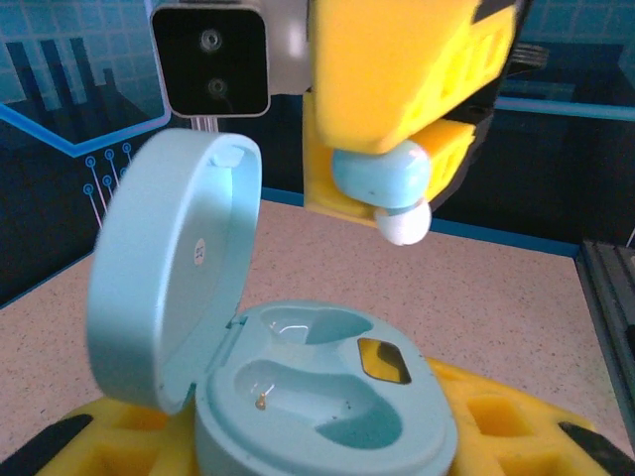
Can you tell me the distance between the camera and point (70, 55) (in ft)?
1.76

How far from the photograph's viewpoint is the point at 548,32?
0.53 metres

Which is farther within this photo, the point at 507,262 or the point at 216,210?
the point at 507,262

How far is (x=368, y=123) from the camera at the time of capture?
7.3cm

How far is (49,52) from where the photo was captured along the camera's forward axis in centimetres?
50.9

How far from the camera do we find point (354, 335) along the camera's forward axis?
0.09 m

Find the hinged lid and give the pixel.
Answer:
(169, 268)

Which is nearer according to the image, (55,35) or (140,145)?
(55,35)

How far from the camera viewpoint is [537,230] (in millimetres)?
655

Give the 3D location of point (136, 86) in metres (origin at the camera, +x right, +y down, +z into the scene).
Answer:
(-0.305, -0.254, 0.645)

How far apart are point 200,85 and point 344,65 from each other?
0.10 metres

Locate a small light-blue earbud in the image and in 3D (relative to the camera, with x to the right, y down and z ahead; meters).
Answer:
(380,178), at (0.012, -0.012, 0.076)

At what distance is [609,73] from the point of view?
0.52 meters

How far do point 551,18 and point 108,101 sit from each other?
0.66 metres

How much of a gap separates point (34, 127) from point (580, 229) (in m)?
0.83

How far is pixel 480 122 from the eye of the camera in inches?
4.87

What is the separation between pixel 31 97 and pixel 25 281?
0.825 ft

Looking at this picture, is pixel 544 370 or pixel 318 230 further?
pixel 318 230

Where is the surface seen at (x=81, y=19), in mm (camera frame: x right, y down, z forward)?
(-333, -308, 540)
